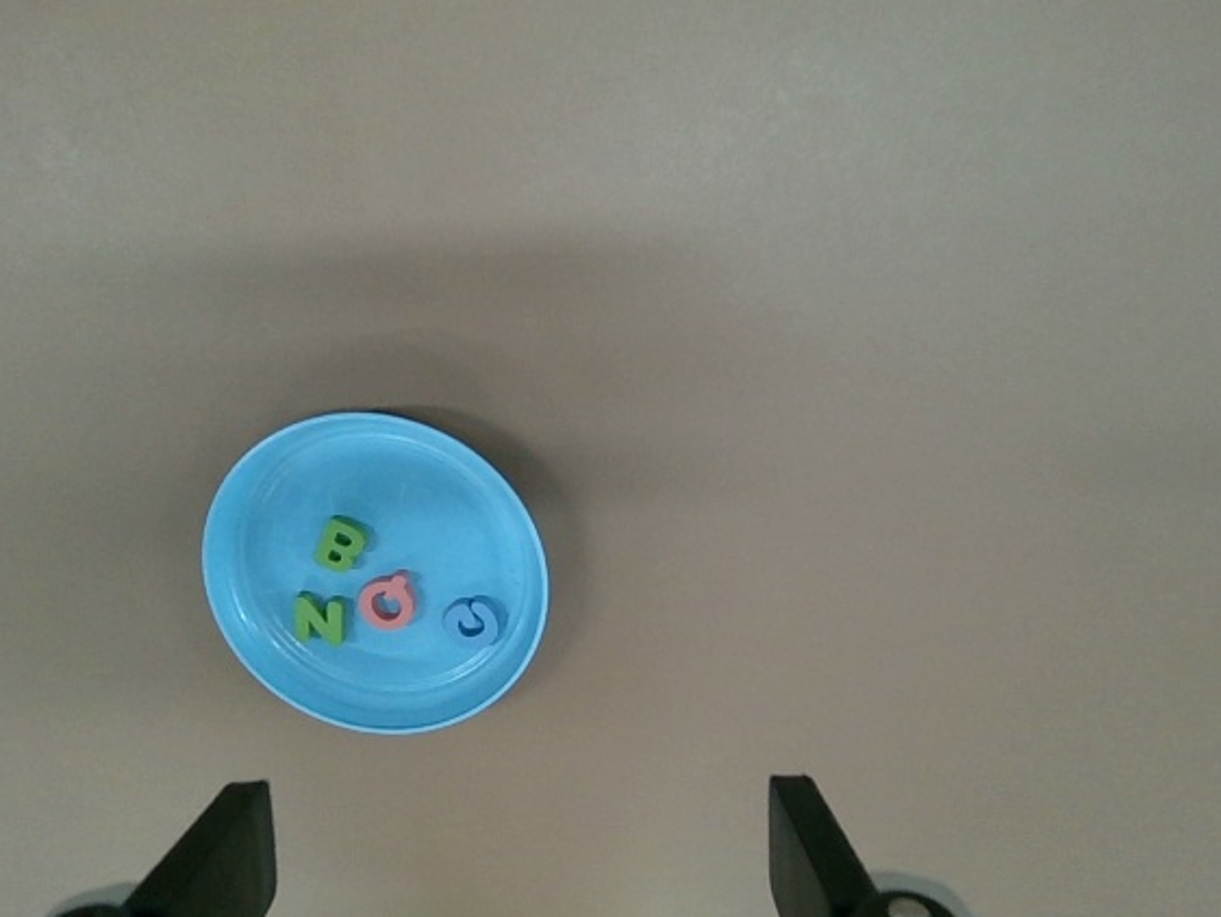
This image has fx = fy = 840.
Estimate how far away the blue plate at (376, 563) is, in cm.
47.5
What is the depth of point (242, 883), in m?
0.135
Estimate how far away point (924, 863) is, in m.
0.535
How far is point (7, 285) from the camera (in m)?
0.464
